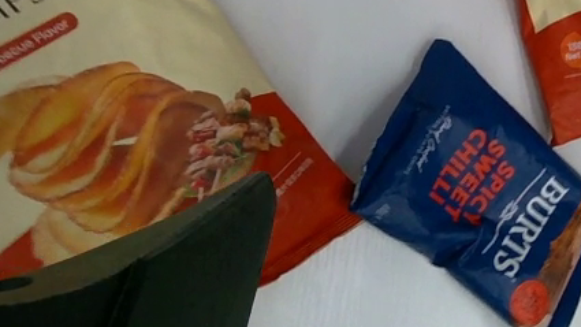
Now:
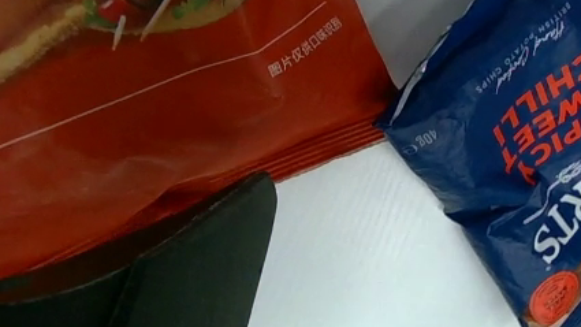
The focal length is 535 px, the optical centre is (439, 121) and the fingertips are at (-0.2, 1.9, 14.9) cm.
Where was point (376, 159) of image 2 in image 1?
[370, 237]
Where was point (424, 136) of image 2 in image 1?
[381, 208]
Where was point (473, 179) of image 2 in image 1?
[427, 229]
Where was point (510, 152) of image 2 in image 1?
[453, 207]
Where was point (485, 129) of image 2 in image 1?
[423, 195]
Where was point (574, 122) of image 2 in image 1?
[493, 175]
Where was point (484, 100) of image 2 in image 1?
[414, 178]
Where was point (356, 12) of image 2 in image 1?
[322, 153]
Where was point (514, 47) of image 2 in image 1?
[421, 141]
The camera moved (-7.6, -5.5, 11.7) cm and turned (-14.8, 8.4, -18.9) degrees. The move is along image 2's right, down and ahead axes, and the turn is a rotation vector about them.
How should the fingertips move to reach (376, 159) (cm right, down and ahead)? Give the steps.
Match in image 1: (370, 237)
Lens distortion: small
With the camera's turn undone = (370, 237) rotated by (14.8, -8.4, 18.9) degrees = (279, 59)
Shift in y = 59 - 159 = -100 px
Pixels from centre = 59 - 121 = -62 px
Depth = (focal length * move down - pixels from centre * move ahead) / shift = (535 * (-5.5) - (-62) * 11.7) / (-100) = (-2942.5 - (-725.4)) / (-100) = -2217.1 / (-100) = 22.2 cm
Right of the camera = (x - centre x) * depth / focal length = (376 - 439) * 22.2 / 535 = -2.6 cm
Down from the camera = (y - centre y) * depth / focal length = (159 - 121) * 22.2 / 535 = 1.6 cm
Offset = (right, down, depth) - fingertips = (-2.6, 1.6, 22.2) - (-0.2, 1.9, 14.9) = (-2.4, -0.3, 7.3) cm
Between the fingers? no
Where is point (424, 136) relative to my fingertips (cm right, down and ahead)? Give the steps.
Match in image 1: (381, 208)
Lens distortion: small
With the camera's turn undone = (381, 208) rotated by (14.8, -8.4, 18.9) degrees = (298, 34)
Shift in x = 298 - 424 = -126 px
Pixels from centre = 298 - 439 = -141 px
Depth = (focal length * move right - pixels from centre * move ahead) / shift = (535 * (-7.6) - (-141) * 11.7) / (-126) = (-4066 - (-1649.7)) / (-126) = -2416.3 / (-126) = 19.2 cm
Right of the camera = (x - centre x) * depth / focal length = (424 - 439) * 19.2 / 535 = -0.5 cm
Down from the camera = (y - centre y) * depth / focal length = (136 - 121) * 19.2 / 535 = 0.5 cm
Offset = (right, down, depth) - fingertips = (-0.5, 0.5, 19.2) - (-0.2, 1.9, 14.9) = (-0.3, -1.4, 4.3) cm
Between the fingers? no
